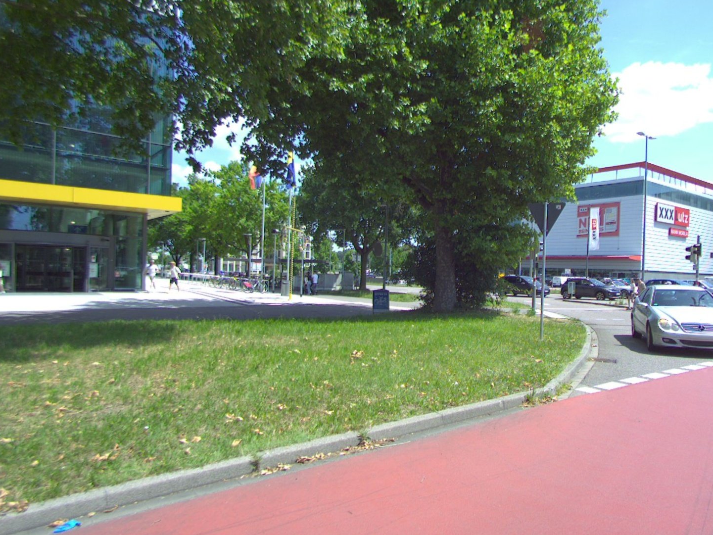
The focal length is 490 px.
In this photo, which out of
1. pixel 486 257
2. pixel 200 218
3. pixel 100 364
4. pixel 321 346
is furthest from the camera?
pixel 200 218

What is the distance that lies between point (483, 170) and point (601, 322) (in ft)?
22.2

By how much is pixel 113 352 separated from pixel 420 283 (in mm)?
11945

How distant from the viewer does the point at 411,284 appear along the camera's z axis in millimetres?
17442

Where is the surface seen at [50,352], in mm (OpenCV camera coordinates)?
(-4281, 1147, 7251)

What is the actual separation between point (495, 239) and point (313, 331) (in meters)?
7.45

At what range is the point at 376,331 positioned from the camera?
9725mm

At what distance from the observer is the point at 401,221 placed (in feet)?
112

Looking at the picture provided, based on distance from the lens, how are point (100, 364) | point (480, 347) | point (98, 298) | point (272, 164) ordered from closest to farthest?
1. point (100, 364)
2. point (480, 347)
3. point (272, 164)
4. point (98, 298)

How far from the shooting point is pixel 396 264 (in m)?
18.3

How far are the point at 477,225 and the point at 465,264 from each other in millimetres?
1837

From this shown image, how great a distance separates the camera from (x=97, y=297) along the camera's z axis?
78.4 feet

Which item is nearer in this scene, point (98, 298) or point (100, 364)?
point (100, 364)

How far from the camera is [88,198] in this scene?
83.9 feet

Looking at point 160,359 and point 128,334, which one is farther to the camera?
point 128,334

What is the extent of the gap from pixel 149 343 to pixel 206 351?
1.43 meters

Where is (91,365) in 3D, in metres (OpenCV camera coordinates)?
(-3.32, 1.20, 6.45)

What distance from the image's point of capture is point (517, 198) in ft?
53.0

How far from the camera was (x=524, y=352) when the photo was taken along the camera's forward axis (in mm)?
8300

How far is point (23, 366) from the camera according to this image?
253 inches

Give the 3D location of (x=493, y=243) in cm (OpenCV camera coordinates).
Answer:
(405, -69, 1424)

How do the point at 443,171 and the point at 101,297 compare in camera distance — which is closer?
the point at 443,171

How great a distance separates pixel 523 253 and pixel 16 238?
935 inches
